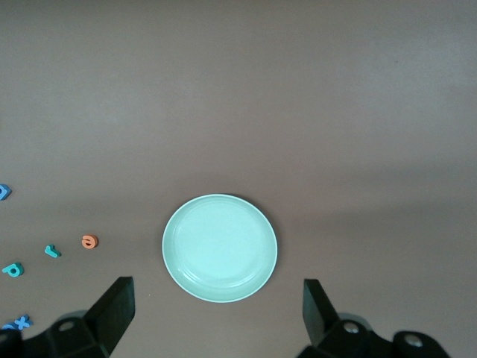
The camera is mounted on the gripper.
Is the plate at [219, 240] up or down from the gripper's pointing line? It's down.
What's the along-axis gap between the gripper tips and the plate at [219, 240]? Looks like 0.340 m.
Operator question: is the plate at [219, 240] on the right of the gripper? no
